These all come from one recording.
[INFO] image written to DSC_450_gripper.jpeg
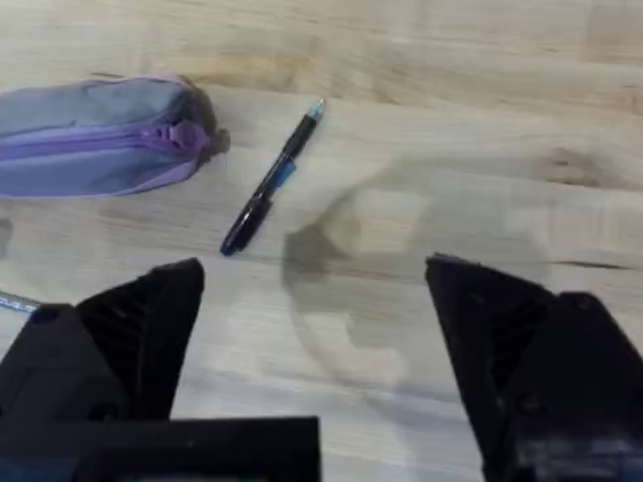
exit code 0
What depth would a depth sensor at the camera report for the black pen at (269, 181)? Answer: 381 mm
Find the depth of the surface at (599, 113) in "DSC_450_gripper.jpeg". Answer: 364 mm
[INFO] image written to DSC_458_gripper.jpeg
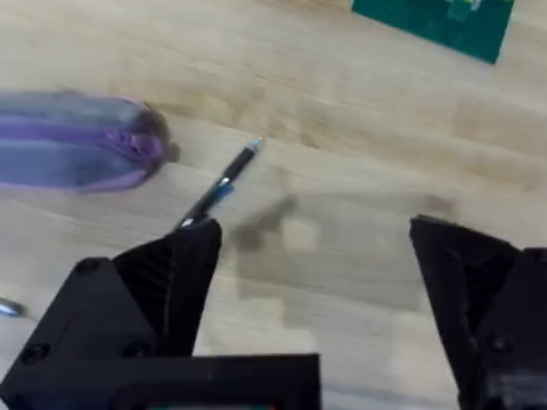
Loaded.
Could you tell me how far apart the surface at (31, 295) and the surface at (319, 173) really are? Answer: 284 mm
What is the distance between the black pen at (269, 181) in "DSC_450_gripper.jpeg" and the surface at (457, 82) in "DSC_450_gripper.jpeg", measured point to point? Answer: 161 mm
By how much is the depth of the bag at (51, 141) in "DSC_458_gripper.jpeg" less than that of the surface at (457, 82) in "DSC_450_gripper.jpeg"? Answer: 59 mm
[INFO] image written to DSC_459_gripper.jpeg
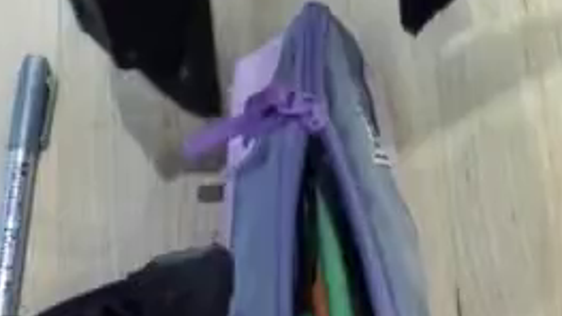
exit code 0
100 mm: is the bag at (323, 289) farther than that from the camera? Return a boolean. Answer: true
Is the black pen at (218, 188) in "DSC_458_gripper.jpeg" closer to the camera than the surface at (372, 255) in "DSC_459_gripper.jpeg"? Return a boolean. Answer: false
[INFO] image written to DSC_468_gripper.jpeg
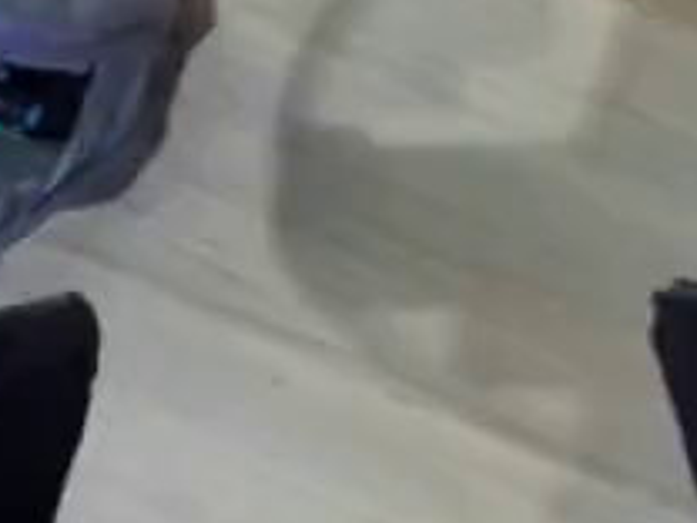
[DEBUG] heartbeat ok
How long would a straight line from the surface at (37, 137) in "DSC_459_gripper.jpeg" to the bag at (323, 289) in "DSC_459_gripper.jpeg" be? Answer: 158 mm
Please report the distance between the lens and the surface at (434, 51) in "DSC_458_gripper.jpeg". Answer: 413 mm
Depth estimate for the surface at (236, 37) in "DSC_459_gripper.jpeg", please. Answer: 399 mm
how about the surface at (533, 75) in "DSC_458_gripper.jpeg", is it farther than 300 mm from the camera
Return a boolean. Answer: true
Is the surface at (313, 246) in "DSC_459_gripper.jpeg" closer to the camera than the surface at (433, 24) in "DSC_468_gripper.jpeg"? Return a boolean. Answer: true
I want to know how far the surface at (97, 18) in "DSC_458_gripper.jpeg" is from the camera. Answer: 410 mm
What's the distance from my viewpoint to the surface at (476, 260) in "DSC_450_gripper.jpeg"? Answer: 379 mm
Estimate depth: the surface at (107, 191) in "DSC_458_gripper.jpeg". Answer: 402 mm
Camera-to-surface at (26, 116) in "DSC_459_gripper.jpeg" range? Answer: 371 mm
